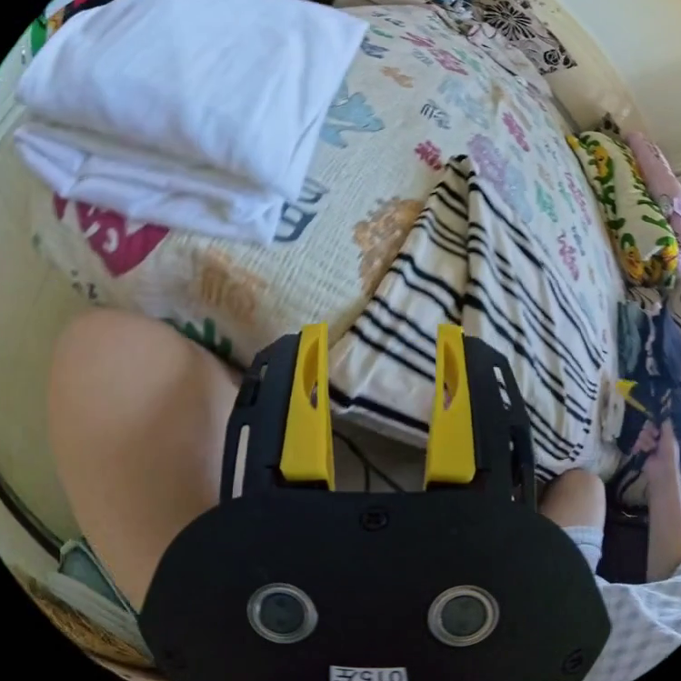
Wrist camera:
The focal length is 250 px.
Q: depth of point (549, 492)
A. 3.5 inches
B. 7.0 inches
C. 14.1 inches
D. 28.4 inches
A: C
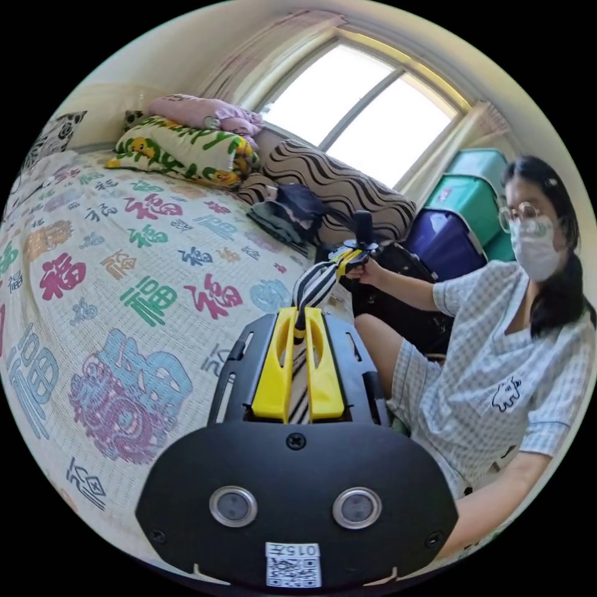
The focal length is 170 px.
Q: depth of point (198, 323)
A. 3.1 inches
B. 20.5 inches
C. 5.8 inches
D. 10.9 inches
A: D
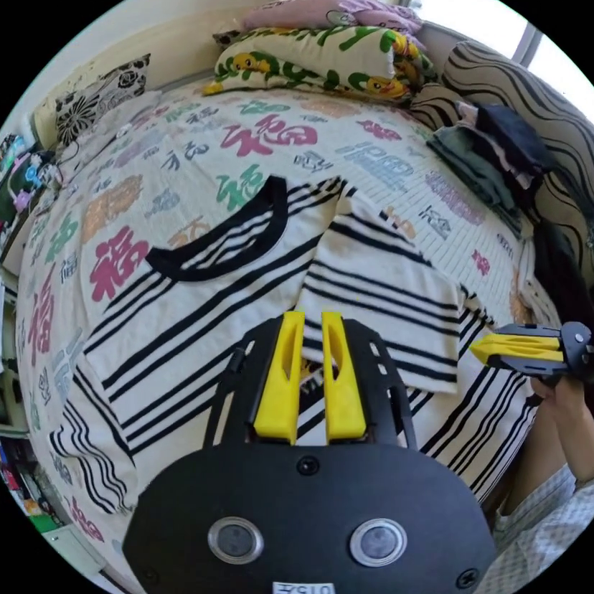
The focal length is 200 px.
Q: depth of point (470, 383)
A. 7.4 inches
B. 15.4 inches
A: A
